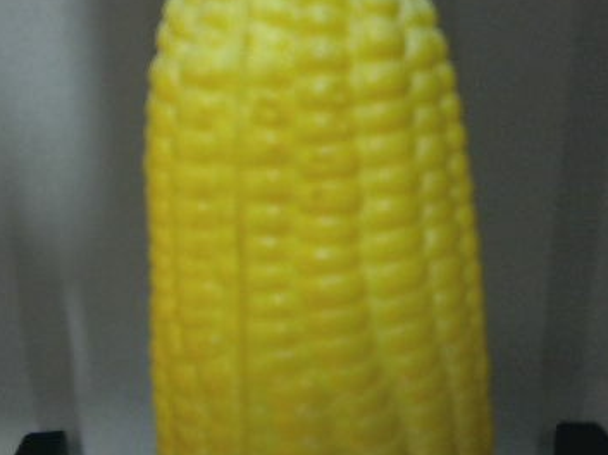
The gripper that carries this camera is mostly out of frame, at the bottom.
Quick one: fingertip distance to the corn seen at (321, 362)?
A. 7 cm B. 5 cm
A
